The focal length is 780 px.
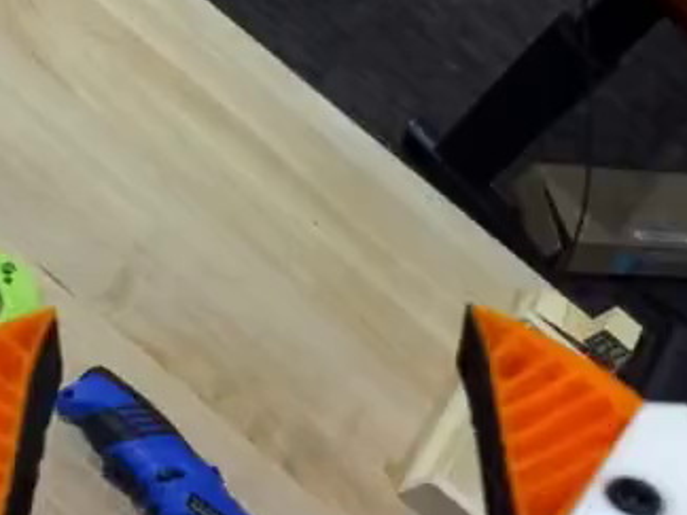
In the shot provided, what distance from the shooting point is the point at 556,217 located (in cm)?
196.2

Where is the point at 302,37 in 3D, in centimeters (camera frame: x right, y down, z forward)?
(-11.1, -57.1, 203.2)

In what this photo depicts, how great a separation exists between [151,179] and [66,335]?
155 millimetres

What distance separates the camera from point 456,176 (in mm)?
1905

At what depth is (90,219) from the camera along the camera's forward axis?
582 millimetres

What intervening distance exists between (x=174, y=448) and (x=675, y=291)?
193.8 cm

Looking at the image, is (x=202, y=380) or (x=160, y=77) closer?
(x=202, y=380)

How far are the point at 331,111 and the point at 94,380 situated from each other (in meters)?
0.361

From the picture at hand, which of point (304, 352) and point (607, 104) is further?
point (607, 104)

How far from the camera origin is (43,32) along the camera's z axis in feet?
2.099

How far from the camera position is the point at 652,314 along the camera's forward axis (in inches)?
82.38

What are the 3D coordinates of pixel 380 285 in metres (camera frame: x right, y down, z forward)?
(0.030, 0.024, 0.674)

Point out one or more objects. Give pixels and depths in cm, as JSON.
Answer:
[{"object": "screwdriver", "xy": [174, 488], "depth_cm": 48.1}]

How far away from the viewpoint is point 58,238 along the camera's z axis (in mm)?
564

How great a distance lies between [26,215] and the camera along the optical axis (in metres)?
0.561

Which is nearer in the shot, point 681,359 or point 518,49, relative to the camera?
point 681,359

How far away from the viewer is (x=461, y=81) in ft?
7.251

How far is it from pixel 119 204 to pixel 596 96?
2066 millimetres
